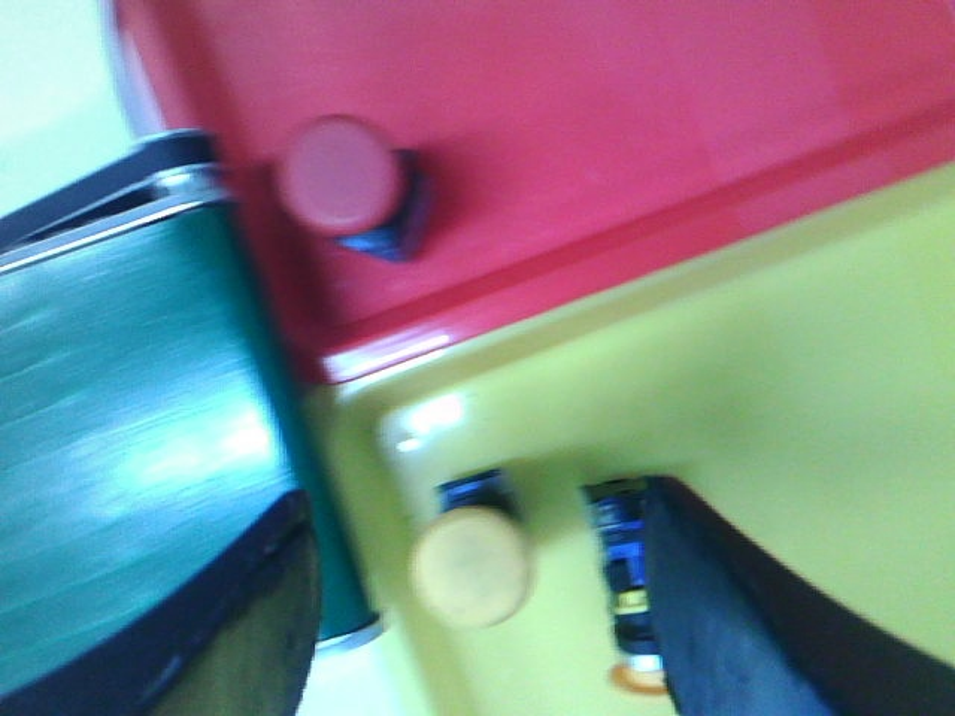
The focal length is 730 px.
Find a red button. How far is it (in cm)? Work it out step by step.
Position in the image: (339, 170)
Edges: (305, 127), (372, 228)
Apparent size = √((372 - 305)² + (228 - 127)²) = 121 px
True size ≈ 3.7 cm
Distance = focal length × true size / apparent size = 730 × 3.7 / 121 = 22.3 cm
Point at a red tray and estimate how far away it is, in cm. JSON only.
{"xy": [608, 140], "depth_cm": 30.0}
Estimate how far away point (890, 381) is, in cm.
29.5
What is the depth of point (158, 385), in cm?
24.2
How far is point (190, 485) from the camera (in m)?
0.242
